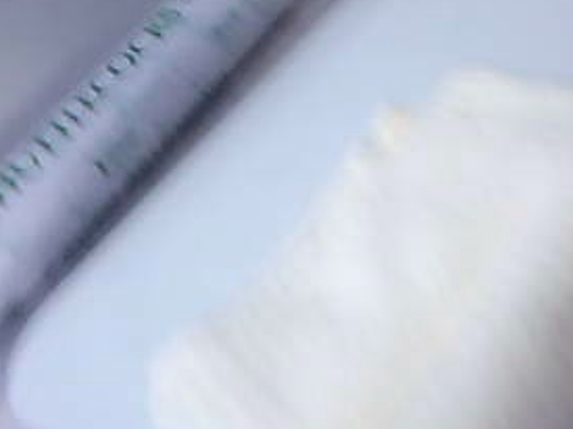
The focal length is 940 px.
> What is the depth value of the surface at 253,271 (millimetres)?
approximately 435 millimetres
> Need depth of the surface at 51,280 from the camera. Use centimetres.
approximately 59.5 centimetres
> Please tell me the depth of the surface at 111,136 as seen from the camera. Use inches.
approximately 24.0 inches
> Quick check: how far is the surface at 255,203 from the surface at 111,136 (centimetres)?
approximately 17.3 centimetres
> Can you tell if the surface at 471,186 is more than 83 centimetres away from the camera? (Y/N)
N
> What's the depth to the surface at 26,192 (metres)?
approximately 0.591 metres
